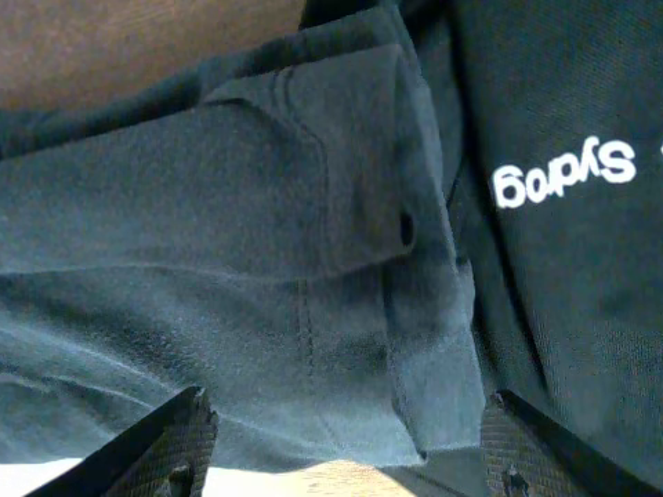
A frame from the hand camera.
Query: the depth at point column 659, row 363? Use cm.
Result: 14.3 centimetres
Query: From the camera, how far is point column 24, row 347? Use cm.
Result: 17.6 centimetres
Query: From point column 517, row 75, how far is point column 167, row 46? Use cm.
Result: 11.4 centimetres
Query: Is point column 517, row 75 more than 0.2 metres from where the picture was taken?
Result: no
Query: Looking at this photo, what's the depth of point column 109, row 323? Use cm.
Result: 15.5 centimetres
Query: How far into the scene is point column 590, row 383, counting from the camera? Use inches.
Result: 5.8 inches
